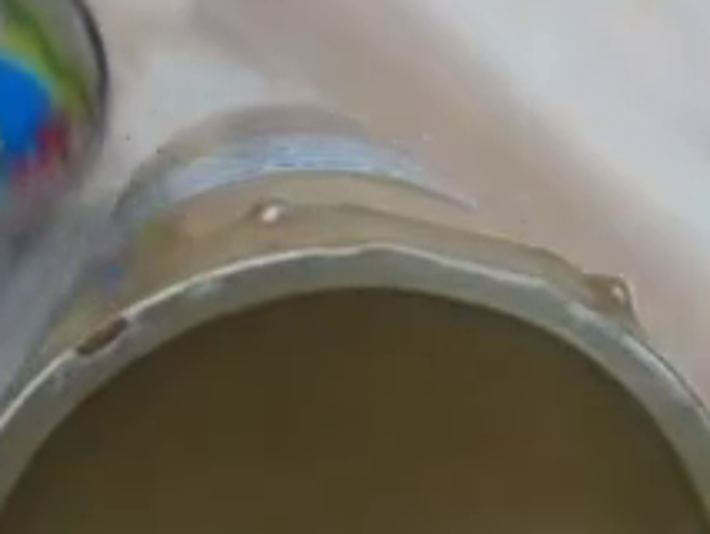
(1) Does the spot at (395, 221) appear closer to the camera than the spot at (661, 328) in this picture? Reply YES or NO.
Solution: YES
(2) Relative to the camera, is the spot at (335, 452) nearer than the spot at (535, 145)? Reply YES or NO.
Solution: YES
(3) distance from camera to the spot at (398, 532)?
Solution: I'd say 0.081 meters.
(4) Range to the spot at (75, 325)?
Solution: Close to 0.078 meters.
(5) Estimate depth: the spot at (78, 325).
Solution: The depth is 0.077 meters.
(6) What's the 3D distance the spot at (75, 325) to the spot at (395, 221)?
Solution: My estimate is 0.025 meters.
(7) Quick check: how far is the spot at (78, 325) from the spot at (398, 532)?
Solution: Looks like 0.028 meters.
